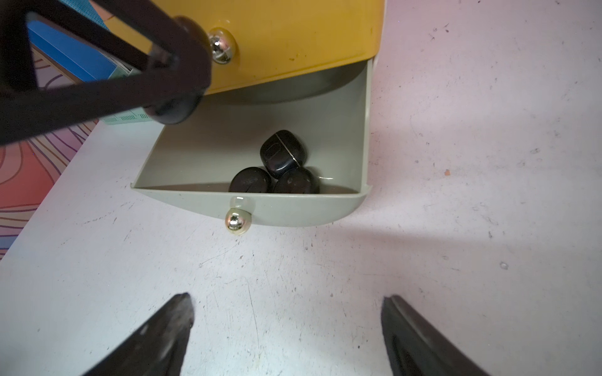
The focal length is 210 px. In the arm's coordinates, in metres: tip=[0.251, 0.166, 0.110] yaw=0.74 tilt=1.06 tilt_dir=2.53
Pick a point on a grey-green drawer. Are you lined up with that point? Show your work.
Grey-green drawer: pixel (293, 208)
Where the gripper would land if lowered straight down: (334, 317)
Gap right in the picture: about -0.011 m
Gap up in the picture: about 0.063 m
Picture right, in the arm's axes = (cos(yaw), sin(yaw)) = (cos(0.74), sin(0.74)) = (0.738, 0.674)
Picture up, in the arm's axes = (-sin(yaw), cos(yaw)) = (-0.674, 0.738)
Move = gap right * picture right + gap up * picture up = -0.011 * (0.738, 0.674) + 0.063 * (-0.674, 0.738) = (-0.051, 0.039) m
New position = tip + move = (0.251, 0.166) + (-0.051, 0.039) = (0.200, 0.205) m
Length of the move = sqrt((-0.051)^2 + 0.039^2) = 0.064 m
Lined up (within 0.02 m)? 0.064 >= 0.02, so no
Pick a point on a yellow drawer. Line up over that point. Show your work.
Yellow drawer: pixel (293, 39)
Where the gripper would land if lowered straight down: (334, 317)
Gap right in the picture: about 0.010 m, ignoring height (the point only appears left of the landing spot because of the viewpoint)
Gap up in the picture: about 0.161 m
Picture right, in the arm's axes = (cos(yaw), sin(yaw)) = (cos(0.74), sin(0.74)) = (0.738, 0.674)
Picture up, in the arm's axes = (-sin(yaw), cos(yaw)) = (-0.674, 0.738)
Move = gap right * picture right + gap up * picture up = 0.010 * (0.738, 0.674) + 0.161 * (-0.674, 0.738) = (-0.101, 0.126) m
New position = tip + move = (0.251, 0.166) + (-0.101, 0.126) = (0.150, 0.292) m
Length of the move = sqrt((-0.101)^2 + 0.126^2) = 0.161 m
Lined up already (within 0.02 m)? 0.161 >= 0.02, so no
